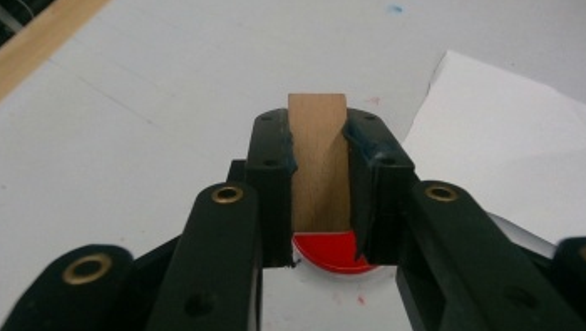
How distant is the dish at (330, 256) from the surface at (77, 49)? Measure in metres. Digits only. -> 0.322
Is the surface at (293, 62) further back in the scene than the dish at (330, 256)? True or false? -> true
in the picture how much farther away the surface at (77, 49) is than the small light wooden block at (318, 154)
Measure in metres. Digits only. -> 0.256
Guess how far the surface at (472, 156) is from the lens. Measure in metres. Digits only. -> 0.241
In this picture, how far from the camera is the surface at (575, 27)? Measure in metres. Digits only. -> 0.270
